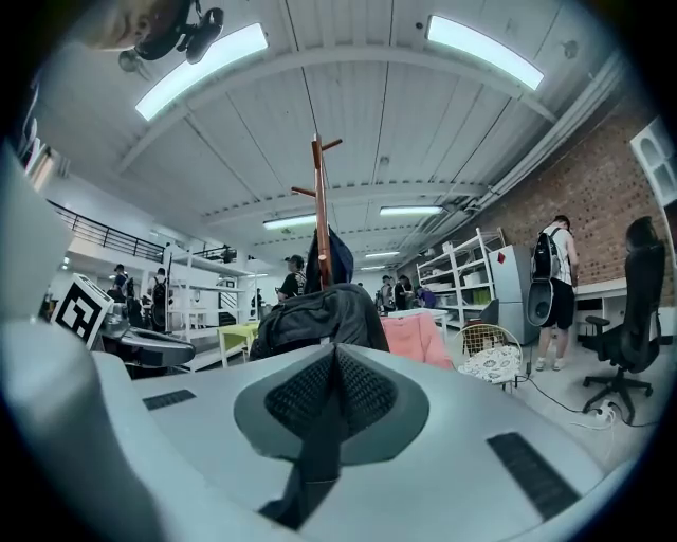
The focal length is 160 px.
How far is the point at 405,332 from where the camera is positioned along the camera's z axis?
1478 mm

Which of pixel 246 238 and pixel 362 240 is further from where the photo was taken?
pixel 362 240

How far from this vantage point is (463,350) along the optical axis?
79.63 inches

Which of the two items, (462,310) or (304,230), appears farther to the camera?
(304,230)

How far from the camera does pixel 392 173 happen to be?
2221mm

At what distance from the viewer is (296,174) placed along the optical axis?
6.918ft

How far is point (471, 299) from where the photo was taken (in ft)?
9.643

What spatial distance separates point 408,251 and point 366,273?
166.5cm

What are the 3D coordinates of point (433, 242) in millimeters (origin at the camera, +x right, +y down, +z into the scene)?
(2938, -787, 4565)

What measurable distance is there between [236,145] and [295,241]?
10.269 feet

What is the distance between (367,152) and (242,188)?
198.6 cm

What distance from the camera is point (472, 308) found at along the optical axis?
267.1cm

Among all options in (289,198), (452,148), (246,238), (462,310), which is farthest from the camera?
(246,238)

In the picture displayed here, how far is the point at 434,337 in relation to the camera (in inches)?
51.23

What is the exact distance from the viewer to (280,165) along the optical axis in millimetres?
1903

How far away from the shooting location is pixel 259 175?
6.559ft

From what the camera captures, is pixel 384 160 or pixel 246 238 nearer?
pixel 384 160

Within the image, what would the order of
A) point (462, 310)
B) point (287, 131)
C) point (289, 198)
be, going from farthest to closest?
point (462, 310) → point (289, 198) → point (287, 131)

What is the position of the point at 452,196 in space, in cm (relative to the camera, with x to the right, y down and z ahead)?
(231.7, -147.4, 272.7)

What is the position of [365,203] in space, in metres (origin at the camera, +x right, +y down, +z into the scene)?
(0.520, -1.284, 3.043)

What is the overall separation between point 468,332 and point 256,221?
3.920 m

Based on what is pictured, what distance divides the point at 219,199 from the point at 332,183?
2016 millimetres

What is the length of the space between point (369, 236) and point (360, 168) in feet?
8.116
